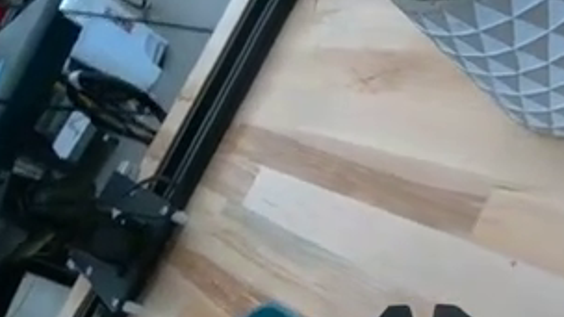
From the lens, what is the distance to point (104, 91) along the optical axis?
1.58 metres

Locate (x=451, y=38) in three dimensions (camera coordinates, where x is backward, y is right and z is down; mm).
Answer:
(-299, 85, -60)

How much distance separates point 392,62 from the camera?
1.685 feet

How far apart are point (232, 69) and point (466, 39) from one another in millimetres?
445

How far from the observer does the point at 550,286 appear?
303mm

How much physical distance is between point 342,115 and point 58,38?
685 mm

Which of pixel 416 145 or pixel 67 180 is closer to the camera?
pixel 416 145

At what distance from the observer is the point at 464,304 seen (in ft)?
1.11

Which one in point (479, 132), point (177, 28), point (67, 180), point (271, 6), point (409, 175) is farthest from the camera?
point (177, 28)

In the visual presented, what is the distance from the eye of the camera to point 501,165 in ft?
1.21

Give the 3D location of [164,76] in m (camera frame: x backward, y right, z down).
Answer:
(-3.722, -0.667, -0.463)

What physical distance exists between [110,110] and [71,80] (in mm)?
121

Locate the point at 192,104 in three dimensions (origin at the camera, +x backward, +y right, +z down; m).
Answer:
(-0.747, -0.103, -0.061)

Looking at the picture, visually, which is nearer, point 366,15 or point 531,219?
point 531,219

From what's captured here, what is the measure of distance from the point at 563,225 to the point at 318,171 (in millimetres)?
241

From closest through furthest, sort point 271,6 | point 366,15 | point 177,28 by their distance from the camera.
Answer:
1. point 366,15
2. point 271,6
3. point 177,28

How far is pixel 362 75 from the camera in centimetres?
53.9

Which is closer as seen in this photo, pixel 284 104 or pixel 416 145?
pixel 416 145

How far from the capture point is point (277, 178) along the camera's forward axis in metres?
0.56

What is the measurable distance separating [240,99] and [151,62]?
10.174 feet

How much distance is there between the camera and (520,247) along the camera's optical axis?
0.33 meters

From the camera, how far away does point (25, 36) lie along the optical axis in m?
1.07

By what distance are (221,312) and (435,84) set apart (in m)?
0.27
